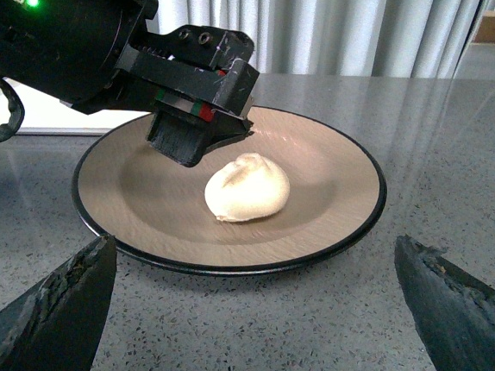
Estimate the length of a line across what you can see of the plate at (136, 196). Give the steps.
Real span ≈ 20.2 cm
Opposite edges: (76, 206), (384, 179)
Span in the image = sqrt((384 - 76)^2 + (206 - 179)^2) = 309 px
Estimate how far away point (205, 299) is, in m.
0.208
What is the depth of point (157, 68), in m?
0.158
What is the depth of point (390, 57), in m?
0.640
